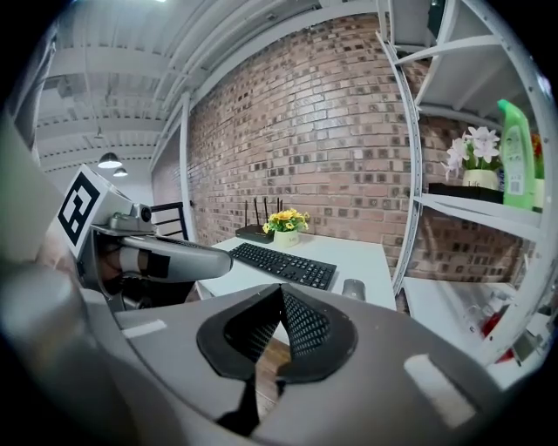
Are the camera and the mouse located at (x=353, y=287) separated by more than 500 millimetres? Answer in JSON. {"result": false}
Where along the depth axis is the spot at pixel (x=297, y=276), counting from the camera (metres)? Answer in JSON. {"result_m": 0.368}
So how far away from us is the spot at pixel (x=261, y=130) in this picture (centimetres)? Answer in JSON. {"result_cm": 83.1}
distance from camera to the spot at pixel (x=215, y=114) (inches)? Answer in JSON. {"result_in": 43.0}
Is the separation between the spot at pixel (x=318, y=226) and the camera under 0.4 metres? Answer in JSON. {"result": false}
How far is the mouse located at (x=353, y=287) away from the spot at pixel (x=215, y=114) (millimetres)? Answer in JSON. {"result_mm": 1755}
